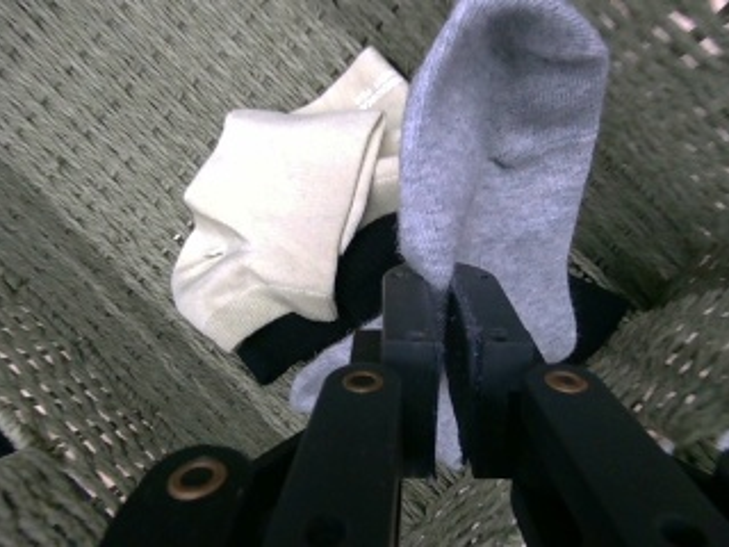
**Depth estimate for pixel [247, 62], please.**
The camera is 10 in from pixel [247, 62].

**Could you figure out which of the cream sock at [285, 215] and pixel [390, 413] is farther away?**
The cream sock at [285, 215], by depth.

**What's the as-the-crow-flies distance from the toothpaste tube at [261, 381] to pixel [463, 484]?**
I don't see the toothpaste tube anywhere in the frame.

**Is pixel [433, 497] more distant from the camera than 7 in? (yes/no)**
Yes.

